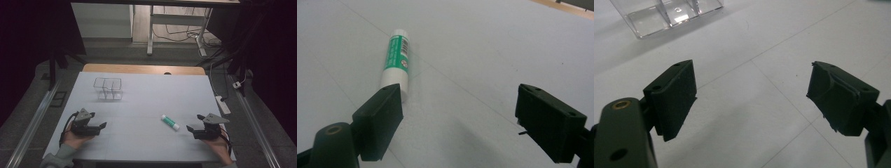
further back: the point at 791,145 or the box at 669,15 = the box at 669,15
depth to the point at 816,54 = 184 mm
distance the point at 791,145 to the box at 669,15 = 223 mm
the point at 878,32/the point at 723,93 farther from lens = the point at 878,32
